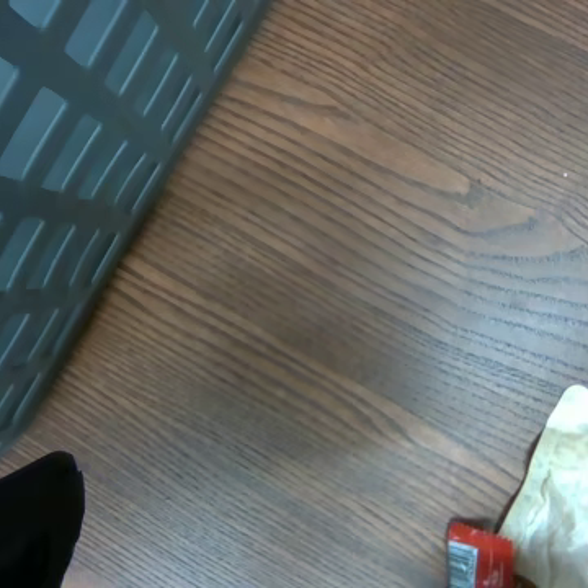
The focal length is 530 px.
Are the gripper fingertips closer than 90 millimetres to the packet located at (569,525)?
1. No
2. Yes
1. No
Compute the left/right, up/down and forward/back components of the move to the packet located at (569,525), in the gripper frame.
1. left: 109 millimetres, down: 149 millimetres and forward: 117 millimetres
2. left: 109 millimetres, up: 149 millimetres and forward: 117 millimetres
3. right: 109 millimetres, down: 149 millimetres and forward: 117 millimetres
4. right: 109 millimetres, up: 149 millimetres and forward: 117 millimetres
3. right: 109 millimetres, down: 149 millimetres and forward: 117 millimetres
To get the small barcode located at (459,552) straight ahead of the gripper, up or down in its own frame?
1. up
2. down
2. down
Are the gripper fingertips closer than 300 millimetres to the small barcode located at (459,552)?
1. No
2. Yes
2. Yes
